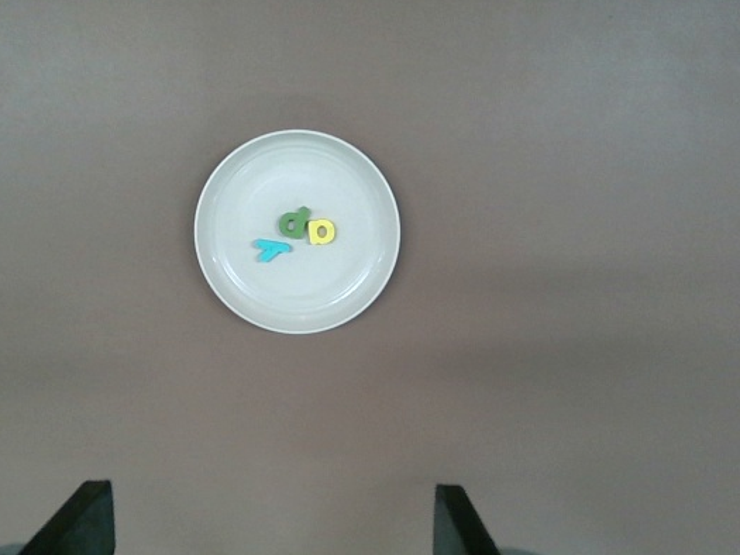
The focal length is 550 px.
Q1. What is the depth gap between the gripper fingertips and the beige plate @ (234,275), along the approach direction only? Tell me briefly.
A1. 39.5 cm.

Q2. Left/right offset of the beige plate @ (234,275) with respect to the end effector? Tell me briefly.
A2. About 6.6 cm to the left.

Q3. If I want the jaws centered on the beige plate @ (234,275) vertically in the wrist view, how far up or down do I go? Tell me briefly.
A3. Approximately 3.7 cm up.

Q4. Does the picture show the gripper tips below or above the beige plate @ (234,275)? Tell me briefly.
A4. The gripper tips appear below the beige plate @ (234,275) in the picture.

